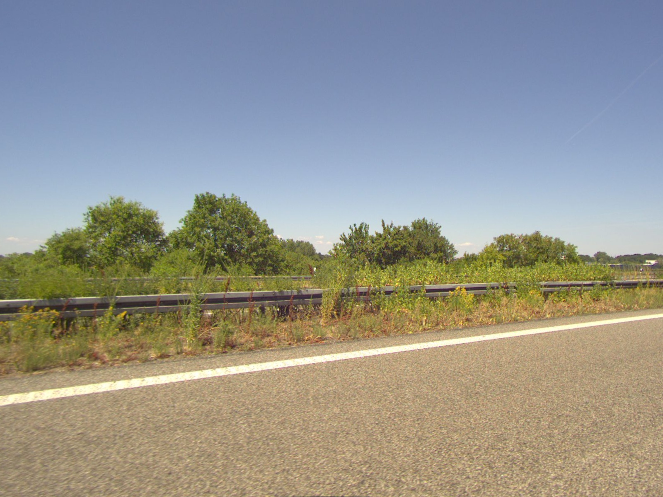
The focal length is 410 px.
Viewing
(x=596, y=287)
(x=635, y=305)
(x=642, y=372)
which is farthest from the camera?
(x=596, y=287)

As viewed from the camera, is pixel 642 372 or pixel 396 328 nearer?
pixel 642 372

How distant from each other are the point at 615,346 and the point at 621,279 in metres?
10.5

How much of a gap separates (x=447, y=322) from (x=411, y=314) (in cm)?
82

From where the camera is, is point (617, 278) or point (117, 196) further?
point (117, 196)

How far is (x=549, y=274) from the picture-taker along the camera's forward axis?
1335 cm

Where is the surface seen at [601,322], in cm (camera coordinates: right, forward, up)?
(604, 911, -160)

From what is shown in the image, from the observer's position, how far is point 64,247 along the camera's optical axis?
2879cm

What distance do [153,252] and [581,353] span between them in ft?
112

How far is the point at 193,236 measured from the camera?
32698 mm

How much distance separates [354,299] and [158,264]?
2558 centimetres

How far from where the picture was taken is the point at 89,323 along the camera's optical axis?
6.70m

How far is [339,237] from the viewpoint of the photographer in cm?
4194

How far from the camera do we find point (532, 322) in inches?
350

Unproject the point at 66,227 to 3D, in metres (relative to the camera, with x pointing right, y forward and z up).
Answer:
(-19.74, 30.39, 1.51)

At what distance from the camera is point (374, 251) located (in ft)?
128

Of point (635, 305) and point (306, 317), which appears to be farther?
point (635, 305)

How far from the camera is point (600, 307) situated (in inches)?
464

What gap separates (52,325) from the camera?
598cm

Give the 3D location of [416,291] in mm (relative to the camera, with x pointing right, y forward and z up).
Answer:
(2104, 10140, -1026)

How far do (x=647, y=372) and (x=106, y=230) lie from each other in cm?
3552

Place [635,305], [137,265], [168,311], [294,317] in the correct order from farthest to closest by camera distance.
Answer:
[137,265] > [635,305] > [294,317] > [168,311]

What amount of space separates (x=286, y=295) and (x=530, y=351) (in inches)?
161
